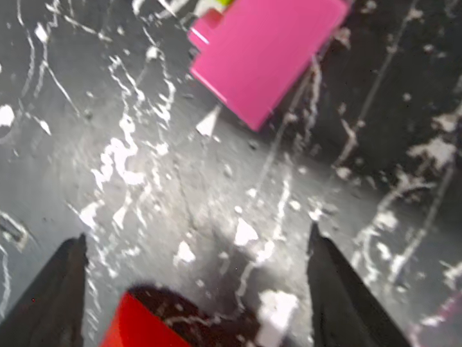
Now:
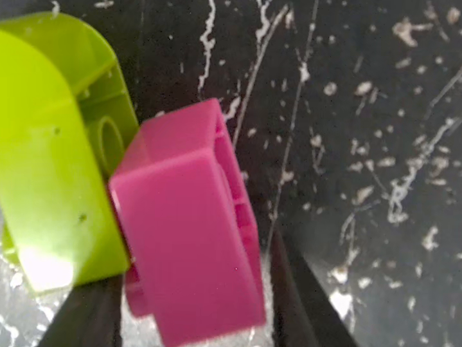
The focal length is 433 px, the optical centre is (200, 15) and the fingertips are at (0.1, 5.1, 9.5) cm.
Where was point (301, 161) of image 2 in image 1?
[433, 1]
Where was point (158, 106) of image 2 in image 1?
out of view
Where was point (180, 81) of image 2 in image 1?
out of view
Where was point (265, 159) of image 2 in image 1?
out of view
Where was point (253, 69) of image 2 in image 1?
out of view
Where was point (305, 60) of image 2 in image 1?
out of view
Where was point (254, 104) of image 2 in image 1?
out of view
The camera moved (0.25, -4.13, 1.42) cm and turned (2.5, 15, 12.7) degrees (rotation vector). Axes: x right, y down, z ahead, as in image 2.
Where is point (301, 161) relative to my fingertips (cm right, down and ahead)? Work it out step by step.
Same point in image 1: (433, 1)
Lens distortion: small
Corrected for the turn = (433, 1) rotated by (-2.5, -15, -12.7) degrees = (297, -14)
Shift in y = -14 - 161 = -175 px
Pixels from centre = -14 - 15 = -29 px
Depth = (focal length * move down - pixels from centre * move ahead) / shift = (433 * (-4.13) - (-29) * 1.42) / (-175) = (-1788.29 - (-41.18)) / (-175) = -1747.11 / (-175) = 10.0 cm
Right of the camera: about 2.3 cm
Down from the camera: about 3.1 cm
Offset = (right, down, depth) - fingertips = (2.3, 3.1, 10.0) - (0.1, 5.1, 9.5) = (2.2, -2.0, 0.5) cm
If I closed now, would that point be between the fingertips? maybe
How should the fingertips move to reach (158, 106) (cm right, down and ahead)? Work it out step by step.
Same point in image 1: out of view, so can't triangulate
Depth by eye: about 10.8 cm
Right of the camera: about -1.0 cm
Down from the camera: about 2.1 cm
Offset = (right, down, depth) - fingertips = (-1.0, 2.1, 10.8) - (0.1, 5.1, 9.5) = (-1.1, -3.0, 1.3) cm
If I closed now, would that point be between the fingertips? no
